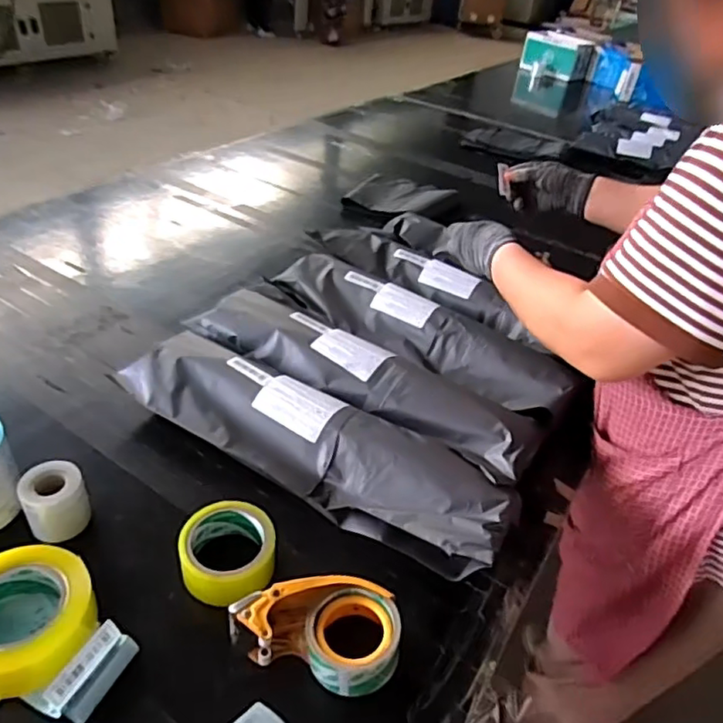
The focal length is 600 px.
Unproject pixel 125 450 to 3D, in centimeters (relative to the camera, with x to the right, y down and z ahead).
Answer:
(-29.6, 11.2, 75.1)

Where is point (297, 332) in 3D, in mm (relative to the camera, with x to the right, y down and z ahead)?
(-91, -41, 854)

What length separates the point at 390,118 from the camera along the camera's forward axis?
6.481ft

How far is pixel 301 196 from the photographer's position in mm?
1469

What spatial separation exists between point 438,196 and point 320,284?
0.567 meters

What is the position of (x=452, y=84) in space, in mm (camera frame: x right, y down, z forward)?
(357, -1090, 2359)

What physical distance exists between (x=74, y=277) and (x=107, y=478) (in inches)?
18.85

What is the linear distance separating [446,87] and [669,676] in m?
2.139

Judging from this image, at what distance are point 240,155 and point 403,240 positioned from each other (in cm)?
63.9

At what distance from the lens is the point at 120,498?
0.700 meters

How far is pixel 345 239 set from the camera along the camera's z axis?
3.548ft

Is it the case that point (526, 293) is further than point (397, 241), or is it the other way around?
point (397, 241)

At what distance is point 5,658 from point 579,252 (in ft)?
3.985

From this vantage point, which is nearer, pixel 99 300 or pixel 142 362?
pixel 142 362

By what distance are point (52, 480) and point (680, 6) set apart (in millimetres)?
818

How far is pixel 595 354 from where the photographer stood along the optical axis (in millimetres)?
633

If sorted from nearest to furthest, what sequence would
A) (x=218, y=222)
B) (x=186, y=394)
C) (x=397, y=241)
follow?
(x=186, y=394)
(x=397, y=241)
(x=218, y=222)

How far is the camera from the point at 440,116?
1.985 meters

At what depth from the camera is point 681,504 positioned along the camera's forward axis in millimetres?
708

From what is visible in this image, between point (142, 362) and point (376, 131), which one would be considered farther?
point (376, 131)

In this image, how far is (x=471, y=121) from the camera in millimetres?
1921

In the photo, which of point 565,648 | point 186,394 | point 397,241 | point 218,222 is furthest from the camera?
point 218,222

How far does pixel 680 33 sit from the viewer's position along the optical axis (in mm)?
627
